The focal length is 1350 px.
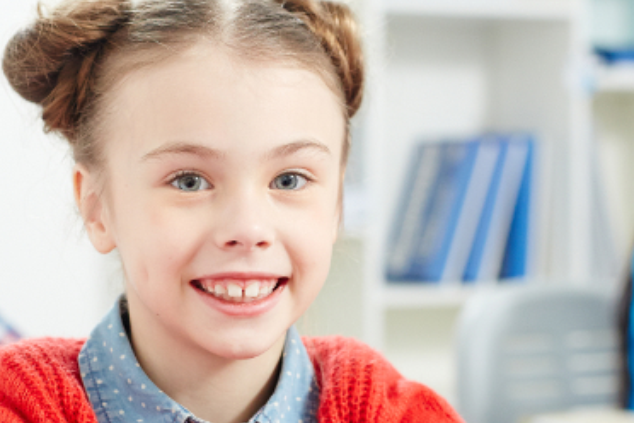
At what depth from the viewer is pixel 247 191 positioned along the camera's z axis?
0.98m

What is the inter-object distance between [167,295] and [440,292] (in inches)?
80.6

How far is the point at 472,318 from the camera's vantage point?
2.42 m

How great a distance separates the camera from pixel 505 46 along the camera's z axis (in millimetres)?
3399

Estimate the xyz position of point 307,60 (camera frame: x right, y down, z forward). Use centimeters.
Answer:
(-1, -12, 107)

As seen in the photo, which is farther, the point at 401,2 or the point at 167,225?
the point at 401,2

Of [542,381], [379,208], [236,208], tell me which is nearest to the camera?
[236,208]

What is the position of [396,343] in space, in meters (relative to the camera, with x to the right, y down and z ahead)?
(0.19, 0.32, 3.27)

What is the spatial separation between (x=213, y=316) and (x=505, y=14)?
88.7 inches

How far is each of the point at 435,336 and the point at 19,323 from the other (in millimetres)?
1011

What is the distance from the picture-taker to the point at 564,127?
3.17m

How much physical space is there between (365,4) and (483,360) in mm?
920

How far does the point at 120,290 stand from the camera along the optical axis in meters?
1.22

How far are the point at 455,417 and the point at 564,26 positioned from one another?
2257mm

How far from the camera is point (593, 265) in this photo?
10.6ft

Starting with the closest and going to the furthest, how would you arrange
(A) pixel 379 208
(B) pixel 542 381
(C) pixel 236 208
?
(C) pixel 236 208 < (B) pixel 542 381 < (A) pixel 379 208

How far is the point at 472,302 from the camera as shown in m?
2.44

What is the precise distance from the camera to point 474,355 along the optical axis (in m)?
2.41

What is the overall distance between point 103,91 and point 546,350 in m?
1.56

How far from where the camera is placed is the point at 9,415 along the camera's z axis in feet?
3.15

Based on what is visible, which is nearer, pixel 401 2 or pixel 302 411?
pixel 302 411

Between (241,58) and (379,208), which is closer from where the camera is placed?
(241,58)

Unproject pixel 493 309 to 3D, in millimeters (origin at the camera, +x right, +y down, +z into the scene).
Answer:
(315, 175, 2421)
